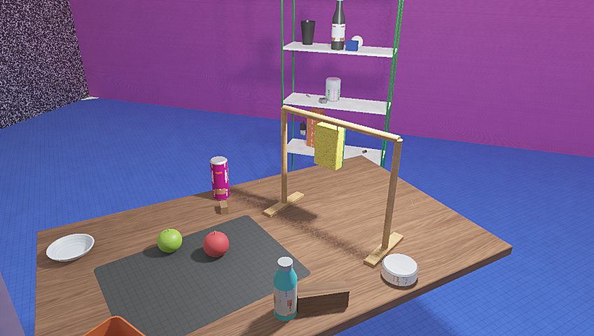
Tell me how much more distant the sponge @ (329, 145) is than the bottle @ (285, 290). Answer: about 252 millimetres
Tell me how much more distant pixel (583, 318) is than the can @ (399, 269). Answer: about 927 millimetres
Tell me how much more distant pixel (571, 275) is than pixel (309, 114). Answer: about 1070 millimetres
